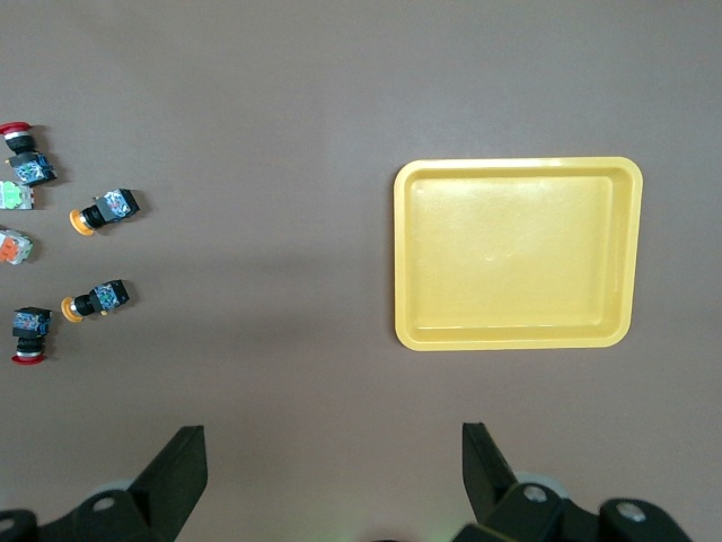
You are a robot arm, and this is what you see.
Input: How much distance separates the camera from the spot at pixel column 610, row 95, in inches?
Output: roughly 22.9in
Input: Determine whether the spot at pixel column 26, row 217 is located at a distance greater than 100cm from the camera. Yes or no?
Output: no
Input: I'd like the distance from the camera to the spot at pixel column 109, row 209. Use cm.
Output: roughly 59.0cm
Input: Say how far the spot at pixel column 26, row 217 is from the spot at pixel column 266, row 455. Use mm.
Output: roughly 496mm
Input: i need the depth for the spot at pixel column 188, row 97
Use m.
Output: roughly 0.587m
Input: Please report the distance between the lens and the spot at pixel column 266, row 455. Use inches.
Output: roughly 26.8in
